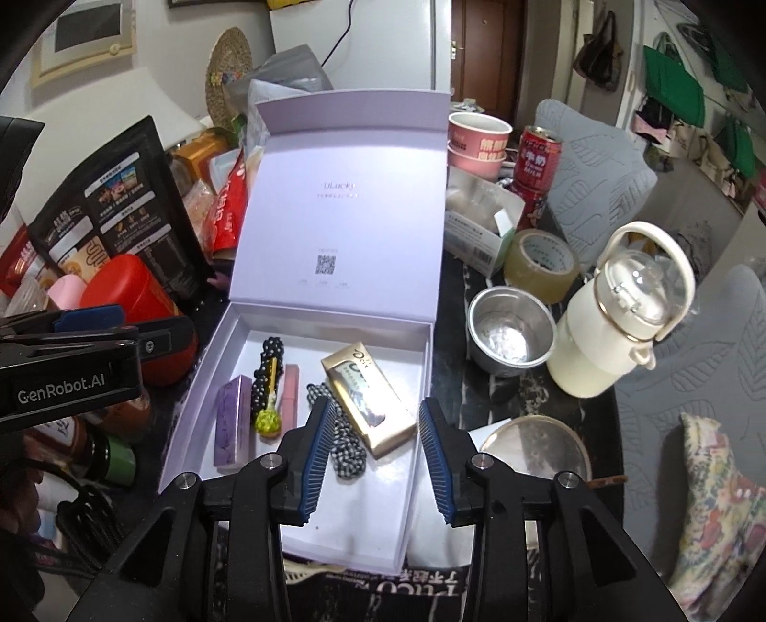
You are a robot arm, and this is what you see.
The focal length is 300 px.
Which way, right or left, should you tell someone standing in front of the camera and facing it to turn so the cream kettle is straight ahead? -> left
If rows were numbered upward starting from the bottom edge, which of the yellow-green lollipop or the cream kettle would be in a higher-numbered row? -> the cream kettle
